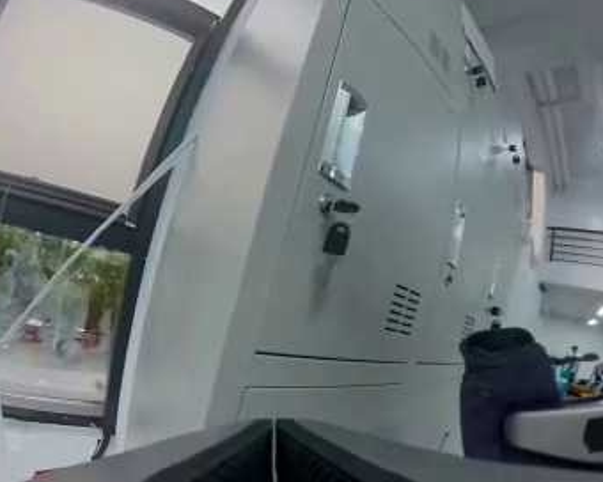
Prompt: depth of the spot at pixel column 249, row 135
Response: Roughly 27.7 cm from the viewpoint.

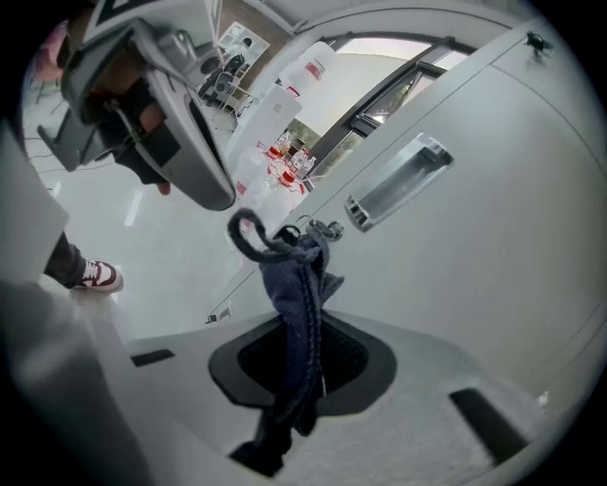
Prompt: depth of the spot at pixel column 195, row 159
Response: Roughly 6.5 cm from the viewpoint.

